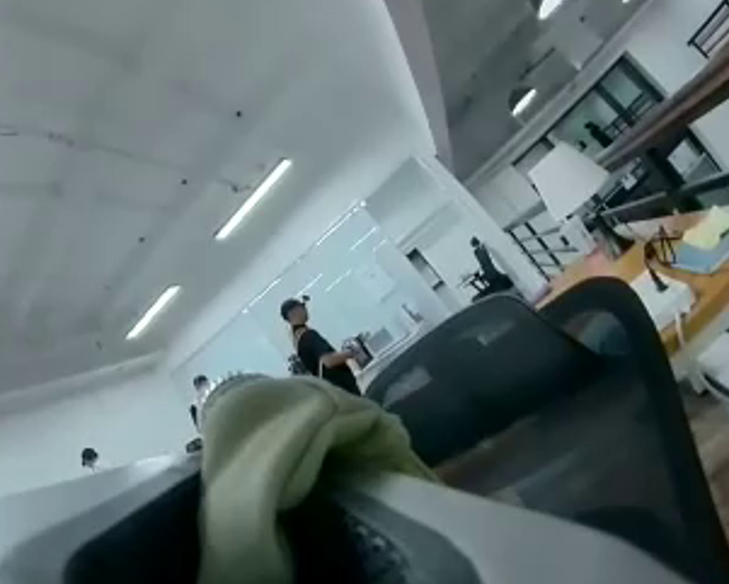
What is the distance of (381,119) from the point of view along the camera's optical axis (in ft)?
14.050

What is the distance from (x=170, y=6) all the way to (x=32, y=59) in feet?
3.536

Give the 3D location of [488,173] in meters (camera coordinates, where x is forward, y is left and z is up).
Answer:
(6.170, -2.133, 1.941)

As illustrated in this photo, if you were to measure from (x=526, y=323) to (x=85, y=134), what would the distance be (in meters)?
3.309

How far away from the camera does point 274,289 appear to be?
15.788 feet

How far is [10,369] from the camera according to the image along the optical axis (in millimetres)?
2921

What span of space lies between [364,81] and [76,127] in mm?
3207

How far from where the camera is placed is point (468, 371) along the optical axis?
0.488m

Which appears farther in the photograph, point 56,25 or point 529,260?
point 529,260

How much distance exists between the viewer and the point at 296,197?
15.410ft

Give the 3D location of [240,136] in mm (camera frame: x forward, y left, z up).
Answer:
(3835, 1351, 1812)

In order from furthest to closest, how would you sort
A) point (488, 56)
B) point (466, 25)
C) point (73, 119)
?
point (488, 56), point (466, 25), point (73, 119)

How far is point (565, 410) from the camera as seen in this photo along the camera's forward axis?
45.9 centimetres

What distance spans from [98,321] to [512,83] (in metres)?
7.382

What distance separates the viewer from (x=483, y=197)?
625.0cm

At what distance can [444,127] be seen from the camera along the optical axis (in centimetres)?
357.7

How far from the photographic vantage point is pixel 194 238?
469.8cm

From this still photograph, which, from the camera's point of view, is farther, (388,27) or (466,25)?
(466,25)

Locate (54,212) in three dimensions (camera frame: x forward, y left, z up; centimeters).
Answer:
(256.6, 286.8, 76.2)

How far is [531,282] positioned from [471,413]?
168.85 inches

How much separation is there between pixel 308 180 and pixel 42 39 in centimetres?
345.3

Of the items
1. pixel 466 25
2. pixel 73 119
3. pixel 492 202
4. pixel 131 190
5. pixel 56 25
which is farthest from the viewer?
pixel 492 202

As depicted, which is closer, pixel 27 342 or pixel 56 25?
pixel 56 25
